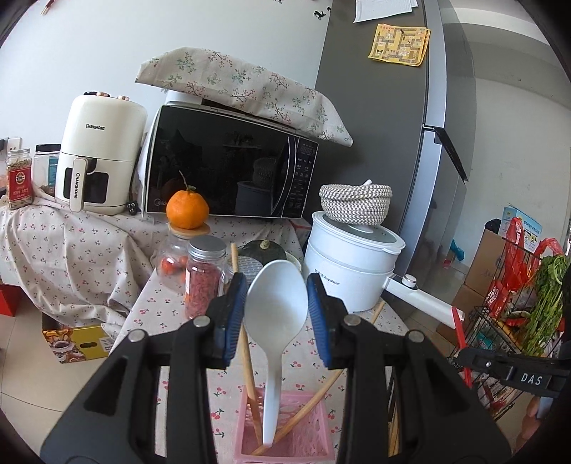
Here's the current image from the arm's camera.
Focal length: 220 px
Q: Give me the direct distance from the surface at (x=214, y=201) to the surface at (x=414, y=272). In m, please. Number only.
A: 0.659
Q: Depth reading at the surface at (x=386, y=120)? In m, please. Number only.
A: 0.594
Q: Of the two, the surface at (x=414, y=272) and the surface at (x=277, y=111), which one is farther back?
A: surface at (x=414, y=272)
